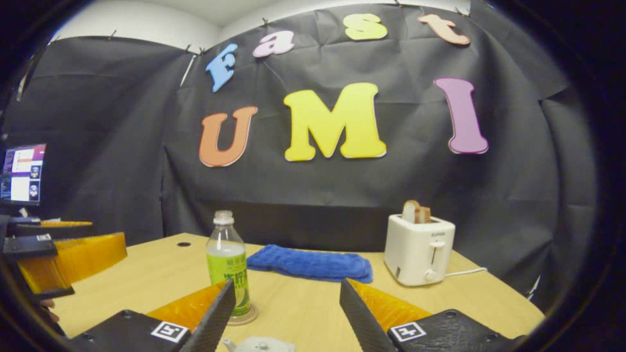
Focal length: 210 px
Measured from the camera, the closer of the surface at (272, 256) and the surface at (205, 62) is the surface at (272, 256).
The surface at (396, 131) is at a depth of 0.601 meters.
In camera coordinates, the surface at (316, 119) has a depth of 0.703 meters.
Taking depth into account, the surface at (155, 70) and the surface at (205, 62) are 0.355 meters apart.
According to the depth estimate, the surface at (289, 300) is 0.335 meters from the camera.
